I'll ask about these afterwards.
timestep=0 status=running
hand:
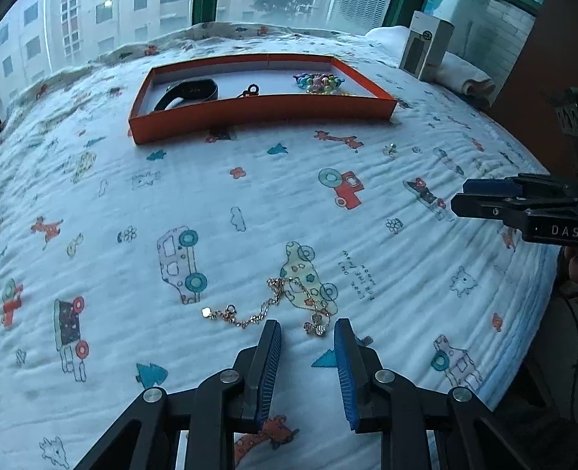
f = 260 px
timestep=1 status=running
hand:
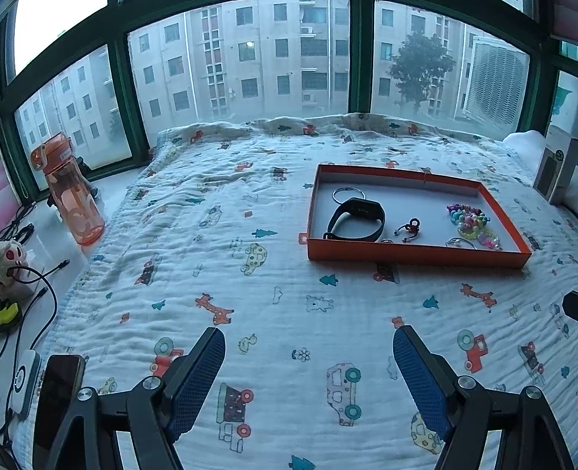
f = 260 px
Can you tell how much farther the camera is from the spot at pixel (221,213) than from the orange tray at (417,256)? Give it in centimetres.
11.6 cm
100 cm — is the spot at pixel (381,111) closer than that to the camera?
Yes
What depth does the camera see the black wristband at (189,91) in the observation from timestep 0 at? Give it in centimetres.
26.7 cm
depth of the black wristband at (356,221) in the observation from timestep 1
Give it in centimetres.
34.1 cm
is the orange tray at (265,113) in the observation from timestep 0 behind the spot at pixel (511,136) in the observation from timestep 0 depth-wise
No
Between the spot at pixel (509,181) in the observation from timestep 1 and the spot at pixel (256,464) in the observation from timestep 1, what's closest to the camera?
The spot at pixel (256,464) in the observation from timestep 1
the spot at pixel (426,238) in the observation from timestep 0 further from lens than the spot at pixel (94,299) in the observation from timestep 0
Yes
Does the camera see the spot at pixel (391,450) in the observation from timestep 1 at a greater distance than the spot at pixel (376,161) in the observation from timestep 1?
No
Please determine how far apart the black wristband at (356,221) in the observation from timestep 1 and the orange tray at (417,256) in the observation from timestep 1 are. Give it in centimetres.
10.3 cm
